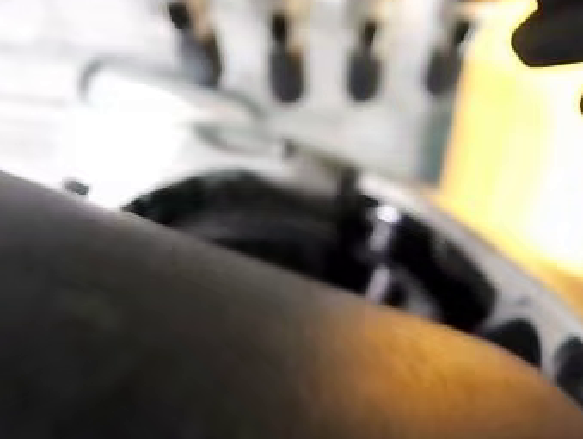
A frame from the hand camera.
farther from camera: the point at <105, 396> or the point at <243, 321>?
=> the point at <243, 321>
How far off is the point at <195, 434> from whoever took this picture?
=> 6.5 cm
What's the range from the camera to the point at <367, 62>?
=> 16.2 cm
Range to the point at <133, 279>?
=> 6.8 cm
Taking depth into account, what's the distance between the point at <243, 321> and the point at <105, 396>?
=> 3.8 cm
Work out how far the point at <367, 62> is from the point at <399, 369>.
=> 10.5 cm
